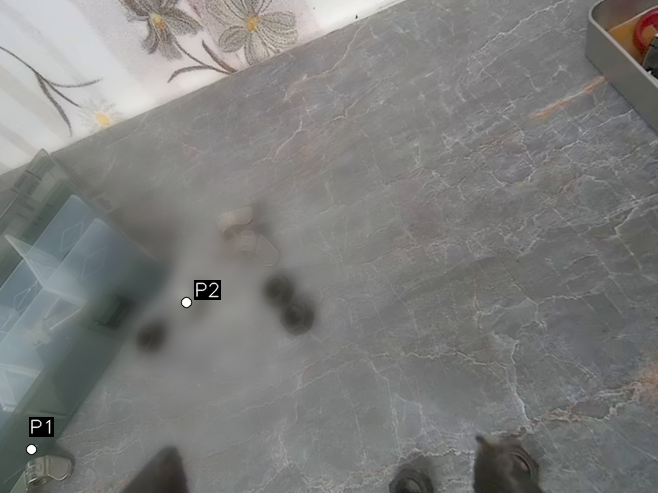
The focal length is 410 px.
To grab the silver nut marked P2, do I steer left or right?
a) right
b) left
b) left
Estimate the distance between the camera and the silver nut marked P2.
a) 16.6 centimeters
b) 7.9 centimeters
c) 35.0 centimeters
c) 35.0 centimeters
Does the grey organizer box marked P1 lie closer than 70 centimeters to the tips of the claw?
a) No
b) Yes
b) Yes
